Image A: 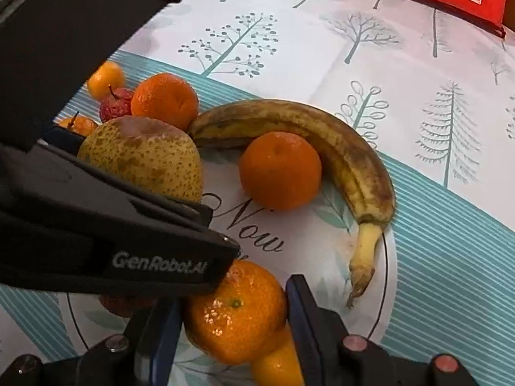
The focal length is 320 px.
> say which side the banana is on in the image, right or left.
right
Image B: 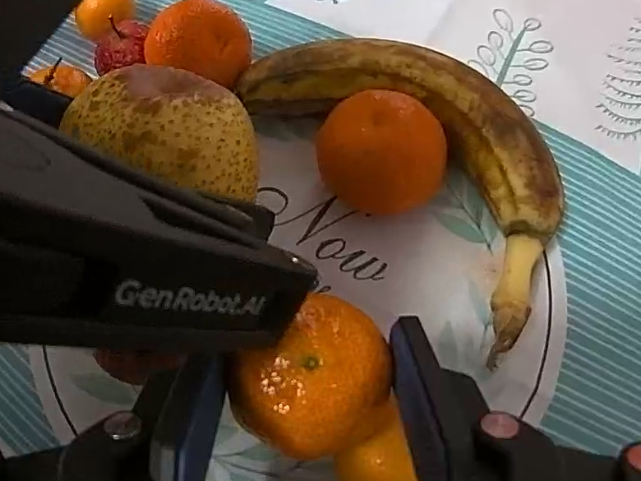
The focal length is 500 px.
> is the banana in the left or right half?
right
